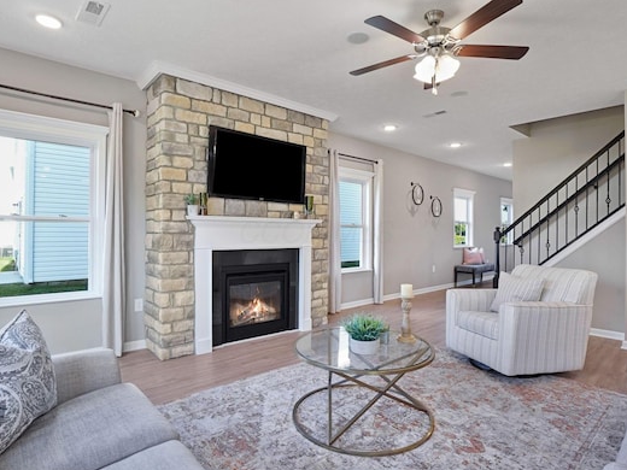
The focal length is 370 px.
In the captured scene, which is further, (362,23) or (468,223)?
(468,223)

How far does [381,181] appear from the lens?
6.05 metres

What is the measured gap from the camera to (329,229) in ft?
17.3

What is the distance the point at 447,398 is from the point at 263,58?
306 centimetres

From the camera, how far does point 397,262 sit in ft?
21.8

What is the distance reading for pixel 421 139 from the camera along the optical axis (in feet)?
19.0

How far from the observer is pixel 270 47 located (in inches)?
119

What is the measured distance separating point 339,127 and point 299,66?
1.94 meters

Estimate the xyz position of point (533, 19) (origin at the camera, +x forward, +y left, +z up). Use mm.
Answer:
(2554, -1520, 1487)

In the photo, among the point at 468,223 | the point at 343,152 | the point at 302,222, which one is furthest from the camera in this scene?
the point at 468,223

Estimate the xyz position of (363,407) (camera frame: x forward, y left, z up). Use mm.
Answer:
(2376, -317, -1093)

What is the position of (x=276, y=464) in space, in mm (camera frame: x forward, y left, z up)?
(1923, 187, -1171)

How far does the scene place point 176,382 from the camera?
2.96 meters

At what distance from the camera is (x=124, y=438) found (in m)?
1.39

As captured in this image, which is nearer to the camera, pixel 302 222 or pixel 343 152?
pixel 302 222

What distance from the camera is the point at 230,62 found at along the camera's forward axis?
328 cm

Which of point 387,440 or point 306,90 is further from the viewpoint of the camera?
point 306,90

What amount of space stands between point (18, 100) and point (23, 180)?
0.67 meters

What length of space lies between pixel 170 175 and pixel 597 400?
3.83 metres

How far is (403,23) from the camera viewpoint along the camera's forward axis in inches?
104

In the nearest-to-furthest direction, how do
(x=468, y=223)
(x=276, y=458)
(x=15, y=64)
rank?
(x=276, y=458), (x=15, y=64), (x=468, y=223)

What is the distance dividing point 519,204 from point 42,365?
5816 mm

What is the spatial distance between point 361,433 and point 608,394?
1935 millimetres
